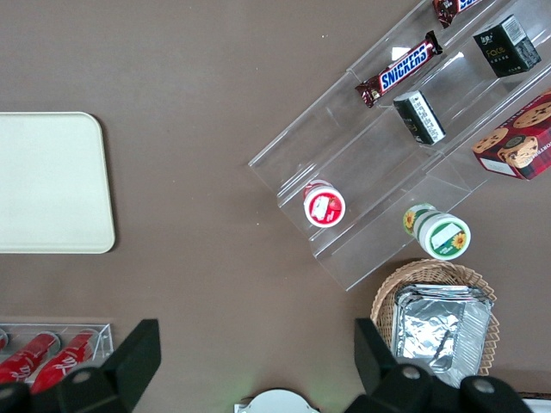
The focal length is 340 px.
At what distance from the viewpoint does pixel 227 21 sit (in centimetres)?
53.3

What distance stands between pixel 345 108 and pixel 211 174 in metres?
0.25

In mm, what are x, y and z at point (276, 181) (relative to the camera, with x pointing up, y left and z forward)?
(40, 7, 594)

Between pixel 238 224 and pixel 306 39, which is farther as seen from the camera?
pixel 238 224

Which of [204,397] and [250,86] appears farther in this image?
[204,397]

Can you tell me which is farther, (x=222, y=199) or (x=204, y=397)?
(x=204, y=397)

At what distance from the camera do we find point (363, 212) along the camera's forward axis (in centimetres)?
59.4

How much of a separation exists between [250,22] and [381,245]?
16.35 inches

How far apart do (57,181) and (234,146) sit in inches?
12.68

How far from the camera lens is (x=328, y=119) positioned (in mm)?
564

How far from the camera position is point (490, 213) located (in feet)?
1.97

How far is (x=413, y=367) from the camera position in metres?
0.10

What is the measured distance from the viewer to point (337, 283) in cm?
63.8

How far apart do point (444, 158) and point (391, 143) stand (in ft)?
0.28

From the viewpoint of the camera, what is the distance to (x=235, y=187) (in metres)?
0.60

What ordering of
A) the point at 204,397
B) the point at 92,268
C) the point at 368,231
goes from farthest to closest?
the point at 204,397 > the point at 92,268 > the point at 368,231

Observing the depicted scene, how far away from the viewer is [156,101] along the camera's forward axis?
0.57 metres

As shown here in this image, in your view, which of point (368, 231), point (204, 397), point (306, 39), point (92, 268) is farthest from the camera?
point (204, 397)

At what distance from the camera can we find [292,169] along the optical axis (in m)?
0.59

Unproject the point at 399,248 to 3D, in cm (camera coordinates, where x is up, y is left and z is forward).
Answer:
(-7.3, -19.6, 56.2)

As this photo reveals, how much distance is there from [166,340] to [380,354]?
69.0 cm

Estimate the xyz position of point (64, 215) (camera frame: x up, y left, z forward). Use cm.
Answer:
(-2.1, 39.1, 62.0)

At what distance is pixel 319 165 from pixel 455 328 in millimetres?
355
